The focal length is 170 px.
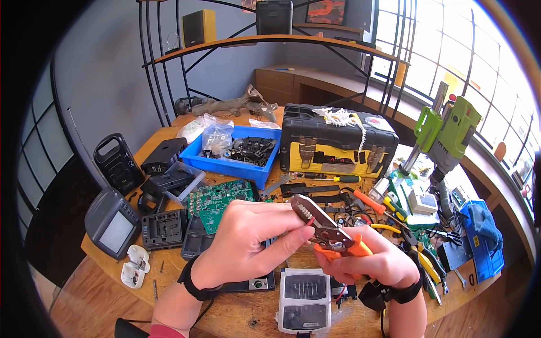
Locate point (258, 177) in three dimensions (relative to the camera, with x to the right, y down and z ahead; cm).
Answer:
(-6.2, -2.7, 45.6)

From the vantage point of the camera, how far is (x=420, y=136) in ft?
1.256

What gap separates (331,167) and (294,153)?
124 millimetres

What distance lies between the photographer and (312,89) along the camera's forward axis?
1.336 metres

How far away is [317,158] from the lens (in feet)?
1.611

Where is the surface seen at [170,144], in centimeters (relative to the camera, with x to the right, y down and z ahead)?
(-42.6, -16.8, 55.1)

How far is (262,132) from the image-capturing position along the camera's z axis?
0.582m

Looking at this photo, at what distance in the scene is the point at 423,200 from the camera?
400 millimetres

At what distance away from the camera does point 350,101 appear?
1.082 meters

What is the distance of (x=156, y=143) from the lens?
66.9cm

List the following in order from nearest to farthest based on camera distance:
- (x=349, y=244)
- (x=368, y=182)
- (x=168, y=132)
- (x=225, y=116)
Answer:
(x=349, y=244)
(x=368, y=182)
(x=168, y=132)
(x=225, y=116)

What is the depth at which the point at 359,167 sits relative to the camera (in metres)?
0.501

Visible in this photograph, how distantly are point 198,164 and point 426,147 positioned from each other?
68.7 cm

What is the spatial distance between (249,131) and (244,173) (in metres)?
0.202

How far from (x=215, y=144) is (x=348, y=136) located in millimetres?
411

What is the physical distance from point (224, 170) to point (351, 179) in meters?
0.388

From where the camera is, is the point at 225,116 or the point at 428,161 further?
the point at 225,116

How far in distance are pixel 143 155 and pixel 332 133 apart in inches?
30.75

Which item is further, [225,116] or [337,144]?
[225,116]

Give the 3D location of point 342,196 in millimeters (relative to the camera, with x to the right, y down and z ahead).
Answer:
(176, 25, 477)

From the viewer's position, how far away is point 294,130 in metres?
0.435

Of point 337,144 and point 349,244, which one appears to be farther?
point 337,144

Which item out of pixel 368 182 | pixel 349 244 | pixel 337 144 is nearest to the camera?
pixel 349 244
